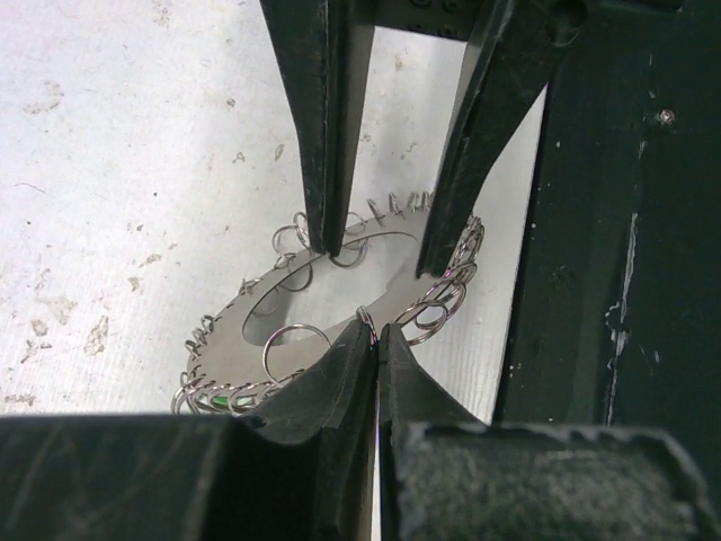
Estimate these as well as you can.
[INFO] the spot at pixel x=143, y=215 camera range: 29.4 centimeters
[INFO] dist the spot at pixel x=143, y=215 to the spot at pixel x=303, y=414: 25.1 centimeters
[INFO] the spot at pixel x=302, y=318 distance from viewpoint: 28.2 centimeters
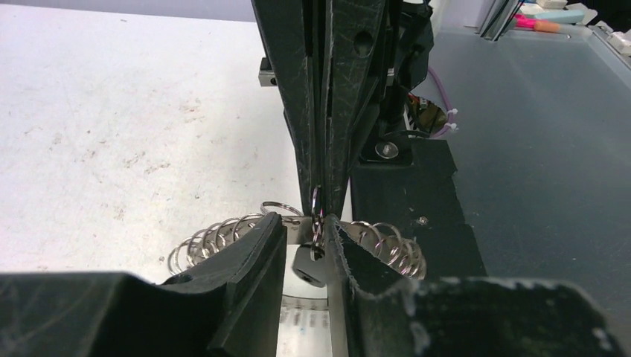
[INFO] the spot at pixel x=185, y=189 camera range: 37.0 centimeters
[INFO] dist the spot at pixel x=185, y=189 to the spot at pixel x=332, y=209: 27.0 centimeters
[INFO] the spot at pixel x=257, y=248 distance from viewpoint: 9.8 centimeters
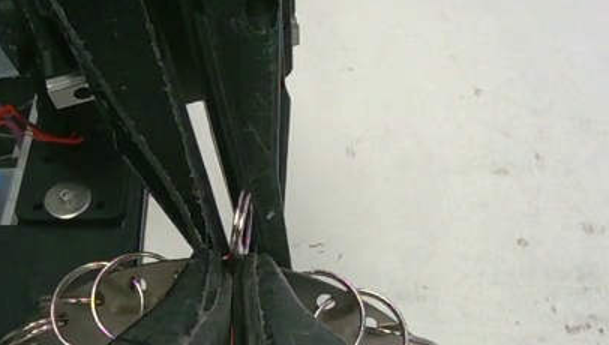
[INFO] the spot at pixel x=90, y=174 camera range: 42.5 centimeters
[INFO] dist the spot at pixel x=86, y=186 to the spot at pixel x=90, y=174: 1.0 centimeters
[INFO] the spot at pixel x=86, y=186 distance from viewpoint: 41.8 centimeters
